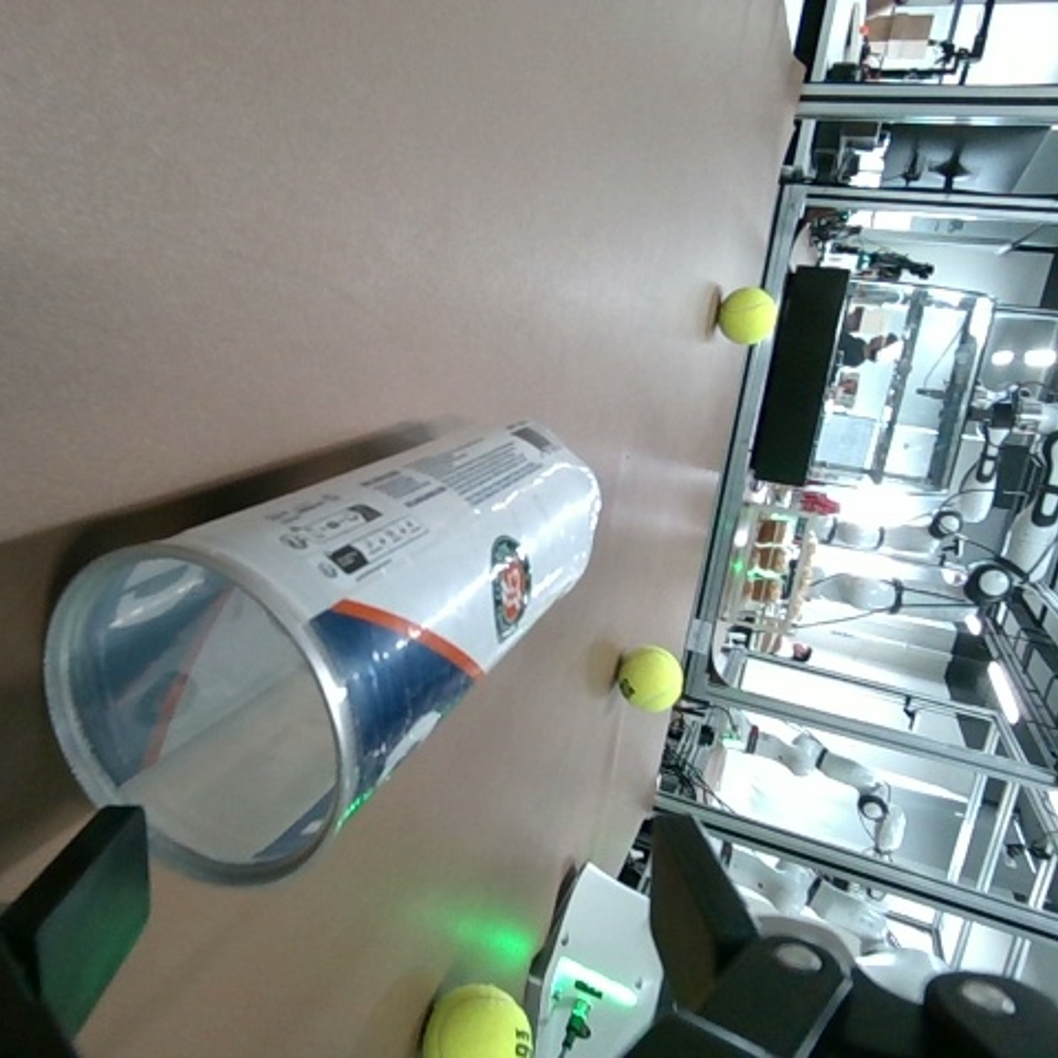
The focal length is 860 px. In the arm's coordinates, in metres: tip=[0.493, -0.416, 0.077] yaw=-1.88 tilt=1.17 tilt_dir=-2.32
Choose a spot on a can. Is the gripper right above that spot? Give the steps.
Can: at (250, 666)
Spot straight below the gripper: (88, 745)
Gap right in the image: about 0.054 m
Gap up in the image: about -0.013 m, after correcting for the viewing angle (in raw pixels, the point is above the landing spot)
Image right, in the arm's axes = (cos(yaw), sin(yaw)) = (cos(-1.88), sin(-1.88)) = (-0.304, -0.953)
Image up, in the arm's axes = (-sin(yaw), cos(yaw)) = (0.953, -0.304)
Move = gap right * image right + gap up * image up = 0.054 * (-0.304, -0.953) + (-0.013) * (0.953, -0.304) = (-0.029, -0.048) m
New position = tip + move = (0.493, -0.416) + (-0.029, -0.048) = (0.464, -0.464) m
Length of the move = sqrt((-0.029)^2 + (-0.048)^2) = 0.056 m
Lined up (within 0.02 m)? 0.056 >= 0.02, so no
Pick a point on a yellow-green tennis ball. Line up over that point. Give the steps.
Yellow-green tennis ball: at (474, 1023)
Spot straight below the gripper: (88, 745)
Gap right in the image: about 0.183 m
Gap up in the image: about -0.360 m
Image right, in the arm's axes = (cos(yaw), sin(yaw)) = (cos(-1.88), sin(-1.88)) = (-0.304, -0.953)
Image up, in the arm's axes = (-sin(yaw), cos(yaw)) = (0.953, -0.304)
Move = gap right * image right + gap up * image up = 0.183 * (-0.304, -0.953) + (-0.360) * (0.953, -0.304) = (-0.399, -0.065) m
New position = tip + move = (0.493, -0.416) + (-0.399, -0.065) = (0.094, -0.481) m
Length of the move = sqrt((-0.399)^2 + (-0.065)^2) = 0.404 m
Already lined up (within 0.02 m)? 0.404 >= 0.02, so no
